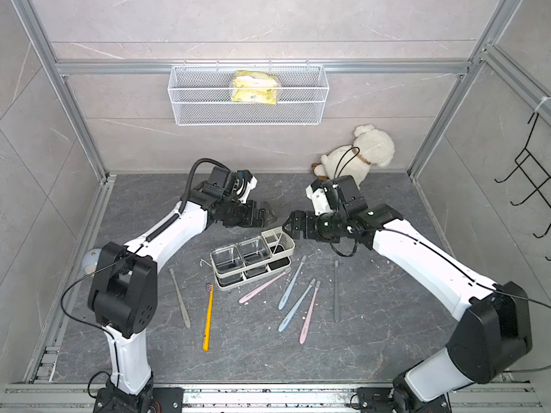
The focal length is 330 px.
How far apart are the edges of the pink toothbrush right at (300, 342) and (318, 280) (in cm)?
17.8
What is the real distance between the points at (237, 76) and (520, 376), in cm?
105.8
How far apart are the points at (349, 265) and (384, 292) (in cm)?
12.0
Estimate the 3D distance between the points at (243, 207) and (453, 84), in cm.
76.3
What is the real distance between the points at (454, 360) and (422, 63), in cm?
80.4
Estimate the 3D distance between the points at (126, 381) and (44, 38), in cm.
87.1
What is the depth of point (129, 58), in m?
0.93
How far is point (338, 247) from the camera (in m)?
0.74
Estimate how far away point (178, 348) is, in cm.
83.6
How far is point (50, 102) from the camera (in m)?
0.97
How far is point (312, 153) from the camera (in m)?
1.20
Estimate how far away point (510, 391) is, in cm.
78.8
